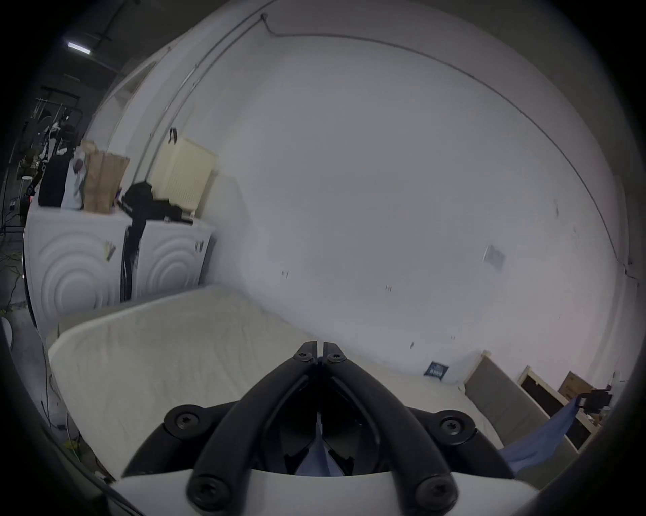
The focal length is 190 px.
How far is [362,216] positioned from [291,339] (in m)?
0.83

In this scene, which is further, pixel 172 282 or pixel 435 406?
pixel 172 282

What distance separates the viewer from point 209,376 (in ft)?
1.64

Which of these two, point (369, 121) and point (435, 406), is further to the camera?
point (369, 121)

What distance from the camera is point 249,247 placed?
50.33 inches

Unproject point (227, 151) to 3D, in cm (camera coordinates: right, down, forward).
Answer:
(-78.1, -88.2, 128.9)

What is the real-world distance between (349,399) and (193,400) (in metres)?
0.63

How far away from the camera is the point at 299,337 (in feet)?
3.38

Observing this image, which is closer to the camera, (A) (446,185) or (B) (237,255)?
(A) (446,185)

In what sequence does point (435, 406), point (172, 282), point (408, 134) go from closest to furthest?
point (435, 406)
point (172, 282)
point (408, 134)

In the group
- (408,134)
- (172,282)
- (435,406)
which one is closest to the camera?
(435,406)

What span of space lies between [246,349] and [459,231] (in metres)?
1.38

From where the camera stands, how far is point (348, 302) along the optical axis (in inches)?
46.28

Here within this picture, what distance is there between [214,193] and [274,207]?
0.58m

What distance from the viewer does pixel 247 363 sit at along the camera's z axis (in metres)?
0.66

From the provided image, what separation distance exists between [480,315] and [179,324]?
5.824 ft

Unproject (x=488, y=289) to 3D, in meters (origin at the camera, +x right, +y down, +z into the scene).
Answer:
(1.156, 0.214, 1.005)

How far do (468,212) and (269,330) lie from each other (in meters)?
1.44

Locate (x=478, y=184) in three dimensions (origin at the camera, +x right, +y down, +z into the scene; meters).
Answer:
(1.085, -0.522, 0.979)

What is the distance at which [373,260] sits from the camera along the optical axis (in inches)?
44.93

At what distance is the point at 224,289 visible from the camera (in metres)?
1.15

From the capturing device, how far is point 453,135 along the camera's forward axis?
98.2 cm

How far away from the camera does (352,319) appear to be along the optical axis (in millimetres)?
1174
